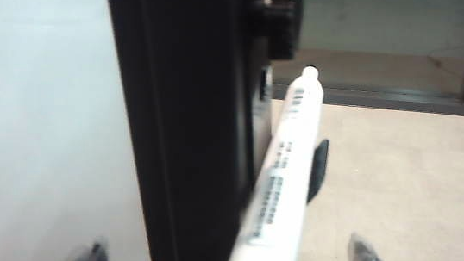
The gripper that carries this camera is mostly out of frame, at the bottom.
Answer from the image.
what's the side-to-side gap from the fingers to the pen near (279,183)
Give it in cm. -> 1.2 centimetres right, more or less.
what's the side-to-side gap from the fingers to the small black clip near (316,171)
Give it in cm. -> 2.3 centimetres right, more or less.
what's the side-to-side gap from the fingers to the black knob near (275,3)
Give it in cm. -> 1.0 centimetres right, more or less.
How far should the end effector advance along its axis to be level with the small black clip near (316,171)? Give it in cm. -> The small black clip near (316,171): 2.6 centimetres.
